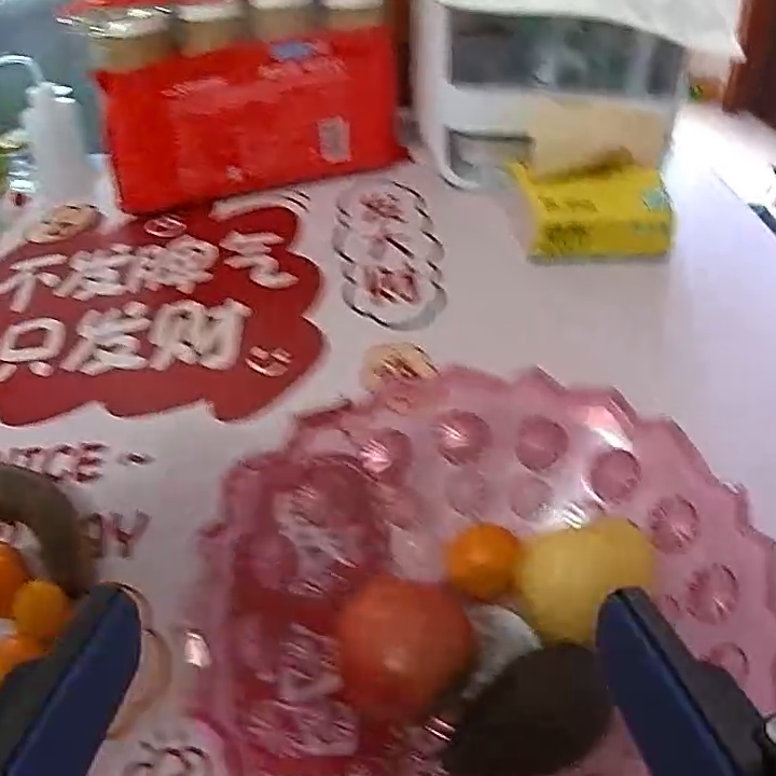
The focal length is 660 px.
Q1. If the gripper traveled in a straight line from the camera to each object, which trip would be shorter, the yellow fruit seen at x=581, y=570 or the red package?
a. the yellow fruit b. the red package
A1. a. the yellow fruit

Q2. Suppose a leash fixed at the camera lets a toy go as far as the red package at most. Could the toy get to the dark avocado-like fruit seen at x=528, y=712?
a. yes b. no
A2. a. yes

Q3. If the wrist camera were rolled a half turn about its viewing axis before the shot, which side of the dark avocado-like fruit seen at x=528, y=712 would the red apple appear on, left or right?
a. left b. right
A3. b. right

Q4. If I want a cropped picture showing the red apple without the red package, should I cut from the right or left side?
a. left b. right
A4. a. left

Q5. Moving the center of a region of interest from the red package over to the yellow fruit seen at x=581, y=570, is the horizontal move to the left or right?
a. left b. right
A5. b. right

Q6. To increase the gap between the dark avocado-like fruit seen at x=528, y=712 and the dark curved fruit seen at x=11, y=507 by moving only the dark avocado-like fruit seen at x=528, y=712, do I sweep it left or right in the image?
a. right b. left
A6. a. right

